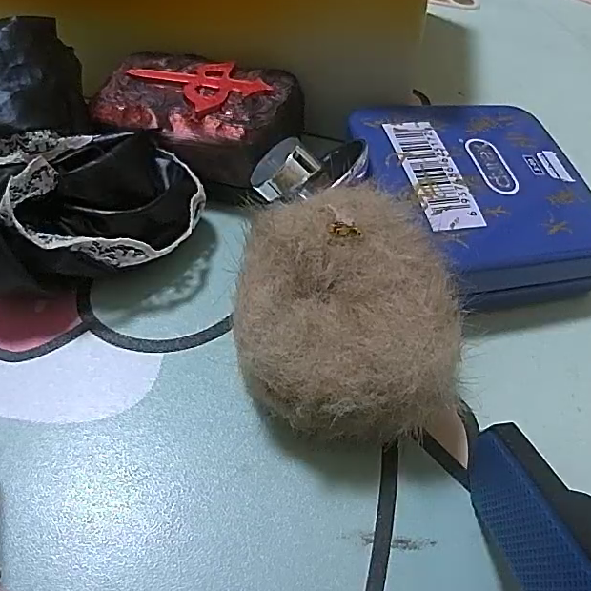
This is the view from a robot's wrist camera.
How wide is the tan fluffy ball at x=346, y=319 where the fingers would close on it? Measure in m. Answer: 0.042
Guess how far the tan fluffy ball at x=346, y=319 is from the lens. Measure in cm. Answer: 10.3
